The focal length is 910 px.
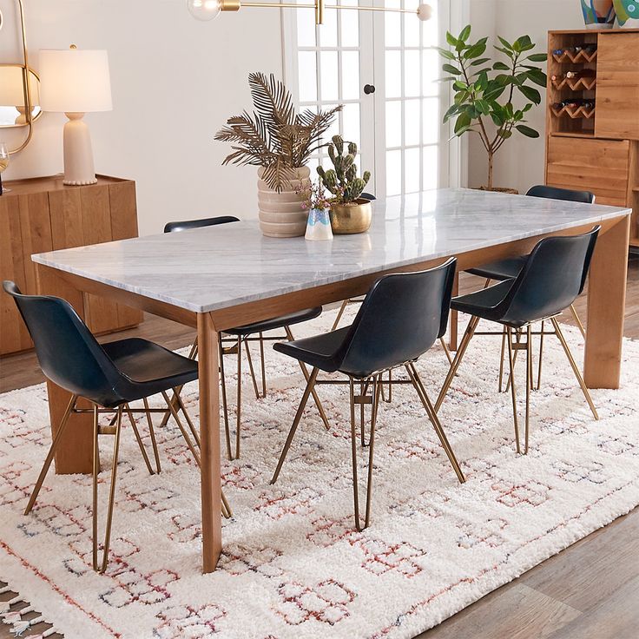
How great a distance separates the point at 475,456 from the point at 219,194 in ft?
10.7

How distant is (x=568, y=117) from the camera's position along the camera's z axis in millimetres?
6758

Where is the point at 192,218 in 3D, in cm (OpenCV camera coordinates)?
(-83, -66, 595)

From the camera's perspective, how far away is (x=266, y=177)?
3.29 metres

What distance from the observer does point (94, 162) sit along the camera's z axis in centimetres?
534

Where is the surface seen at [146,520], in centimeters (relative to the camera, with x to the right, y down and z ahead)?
(-56, 65, 294)

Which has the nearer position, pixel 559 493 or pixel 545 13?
pixel 559 493

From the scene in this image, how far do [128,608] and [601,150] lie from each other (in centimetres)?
497

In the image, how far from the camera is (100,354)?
2.58 metres

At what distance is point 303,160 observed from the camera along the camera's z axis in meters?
3.34

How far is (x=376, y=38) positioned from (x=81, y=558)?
5.15m

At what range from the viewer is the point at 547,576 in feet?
8.60

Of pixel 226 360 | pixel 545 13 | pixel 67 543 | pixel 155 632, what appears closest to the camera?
pixel 155 632

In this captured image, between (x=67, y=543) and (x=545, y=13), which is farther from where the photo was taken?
(x=545, y=13)

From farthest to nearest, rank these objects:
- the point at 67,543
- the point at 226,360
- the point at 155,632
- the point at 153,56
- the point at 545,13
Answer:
the point at 545,13 → the point at 153,56 → the point at 226,360 → the point at 67,543 → the point at 155,632

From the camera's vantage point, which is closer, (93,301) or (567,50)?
(93,301)

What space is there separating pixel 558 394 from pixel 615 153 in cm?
283

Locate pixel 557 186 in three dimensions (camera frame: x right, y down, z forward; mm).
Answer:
(1738, -972, 6645)

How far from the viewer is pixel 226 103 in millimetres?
5965

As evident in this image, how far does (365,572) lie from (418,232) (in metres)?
1.34

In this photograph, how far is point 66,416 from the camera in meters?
2.88

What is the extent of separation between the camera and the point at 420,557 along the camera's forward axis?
269 centimetres

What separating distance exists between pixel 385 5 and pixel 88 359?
5130 millimetres
